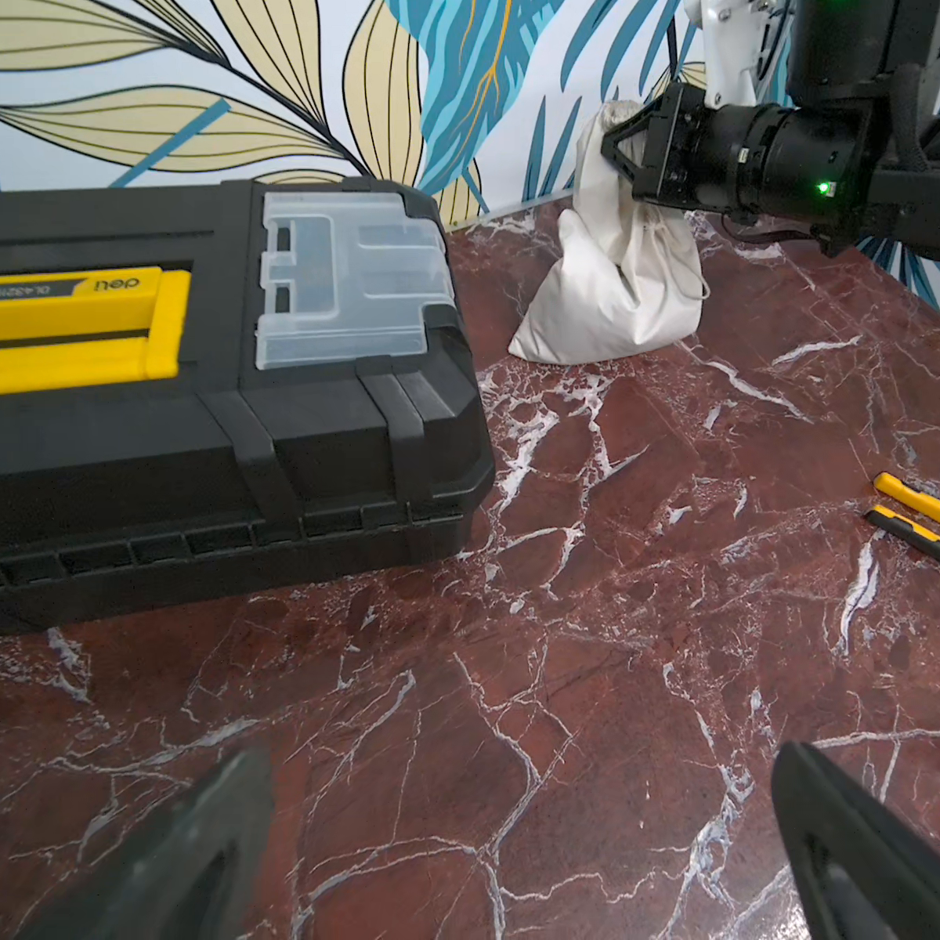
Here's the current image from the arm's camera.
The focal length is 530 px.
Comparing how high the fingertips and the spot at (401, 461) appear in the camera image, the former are lower.
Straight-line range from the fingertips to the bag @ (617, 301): 41cm.
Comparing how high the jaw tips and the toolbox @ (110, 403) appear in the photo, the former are lower.
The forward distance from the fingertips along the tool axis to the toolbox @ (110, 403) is 16cm.
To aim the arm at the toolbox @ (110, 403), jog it 18cm to the left and 1cm up.
